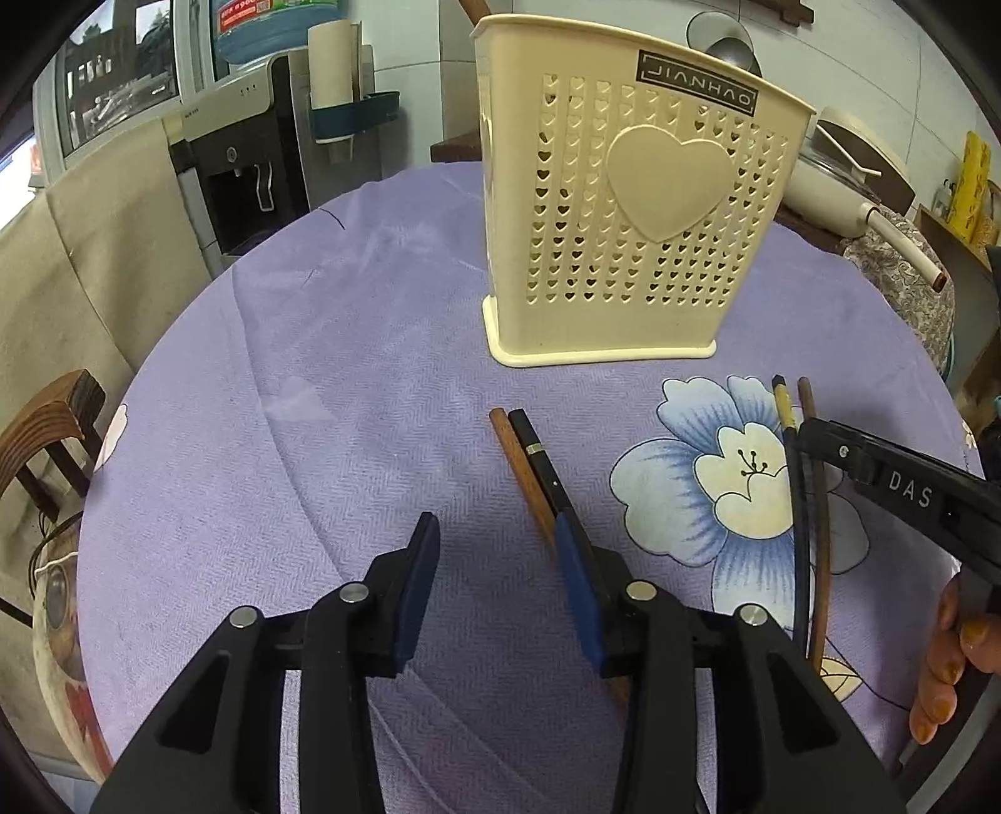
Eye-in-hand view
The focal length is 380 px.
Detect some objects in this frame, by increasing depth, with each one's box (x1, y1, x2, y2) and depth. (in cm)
- cream plastic basket: [473, 14, 814, 366]; 11.5 cm
- black chopstick: [772, 376, 811, 656]; 12.8 cm
- black chopstick: [508, 409, 573, 517]; 13.6 cm
- brown wooden chopstick: [489, 408, 555, 545]; 14.1 cm

